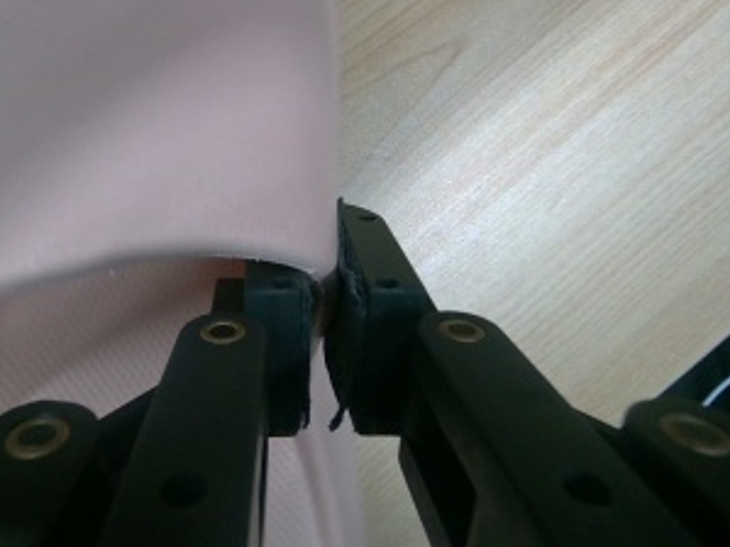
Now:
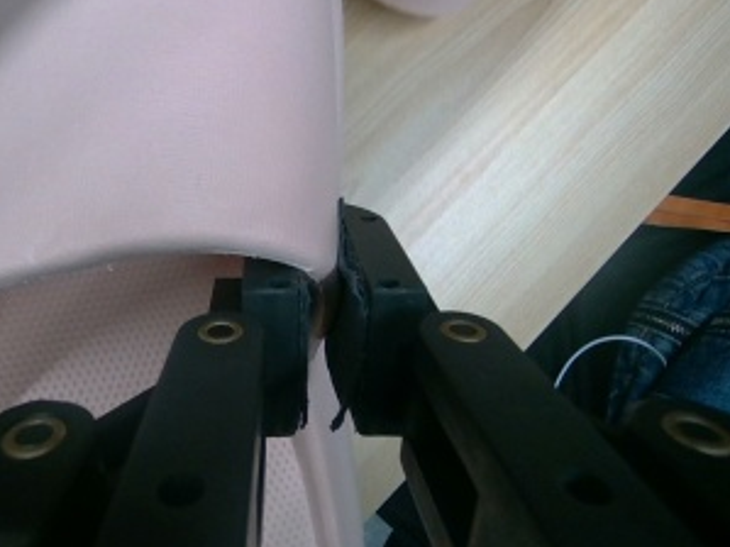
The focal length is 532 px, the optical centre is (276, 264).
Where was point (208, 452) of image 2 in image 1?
on the gripper
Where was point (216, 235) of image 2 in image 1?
moved
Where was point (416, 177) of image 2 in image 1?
[557, 47]
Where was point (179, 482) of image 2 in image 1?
on the gripper
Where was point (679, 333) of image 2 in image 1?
out of view
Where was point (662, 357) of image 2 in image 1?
out of view
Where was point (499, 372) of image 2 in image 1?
on the gripper
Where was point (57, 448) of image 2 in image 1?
on the gripper
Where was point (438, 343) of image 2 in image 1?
on the gripper
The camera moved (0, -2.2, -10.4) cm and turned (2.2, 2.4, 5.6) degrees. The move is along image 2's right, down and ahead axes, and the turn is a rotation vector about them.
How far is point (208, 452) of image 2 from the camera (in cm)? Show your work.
Match in image 1: it moves with the camera, so can't triangulate
Estimated depth ~ 5.7 cm
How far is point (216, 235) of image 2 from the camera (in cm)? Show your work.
Match in image 1: it moved, so can't triangulate
Estimated depth ~ 9.4 cm
